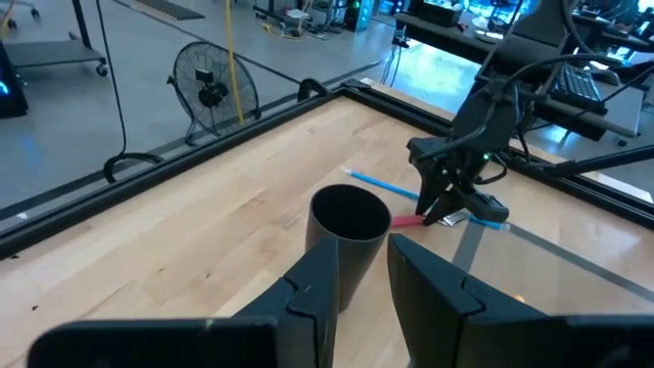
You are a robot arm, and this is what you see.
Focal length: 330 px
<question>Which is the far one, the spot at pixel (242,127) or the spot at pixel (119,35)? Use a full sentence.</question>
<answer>For the spot at pixel (242,127) versus the spot at pixel (119,35), the deeper object is the spot at pixel (119,35).</answer>
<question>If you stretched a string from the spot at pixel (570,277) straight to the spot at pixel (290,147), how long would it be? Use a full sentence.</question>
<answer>The 3D distance between the spot at pixel (570,277) and the spot at pixel (290,147) comes to 48.9 cm.</answer>
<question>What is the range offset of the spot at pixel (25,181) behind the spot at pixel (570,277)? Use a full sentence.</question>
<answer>The depth of the spot at pixel (25,181) minus the depth of the spot at pixel (570,277) comes out to 110.6 cm.</answer>
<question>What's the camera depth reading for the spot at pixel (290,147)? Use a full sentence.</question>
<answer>From where the picture was taken, the spot at pixel (290,147) is about 61.0 cm away.</answer>
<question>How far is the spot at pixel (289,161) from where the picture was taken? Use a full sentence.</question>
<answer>From the look of it, the spot at pixel (289,161) is 57.7 cm from the camera.</answer>
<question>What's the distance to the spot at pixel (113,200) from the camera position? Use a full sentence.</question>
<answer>From where the picture was taken, the spot at pixel (113,200) is about 42.2 cm away.</answer>
